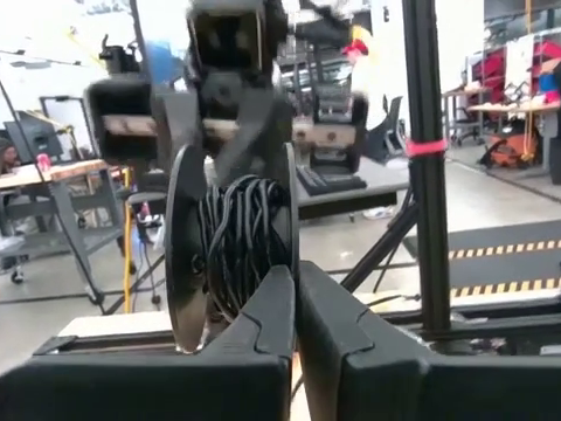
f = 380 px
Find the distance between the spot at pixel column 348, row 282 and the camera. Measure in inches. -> approximately 24.1 in
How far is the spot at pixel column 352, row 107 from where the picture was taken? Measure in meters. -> approximately 0.243 m
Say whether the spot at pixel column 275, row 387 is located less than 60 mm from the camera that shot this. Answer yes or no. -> yes
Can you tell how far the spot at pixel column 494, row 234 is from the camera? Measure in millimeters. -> approximately 2798 mm
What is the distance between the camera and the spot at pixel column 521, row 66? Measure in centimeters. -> approximately 468.6 cm
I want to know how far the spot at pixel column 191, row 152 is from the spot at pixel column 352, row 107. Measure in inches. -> approximately 5.6 in
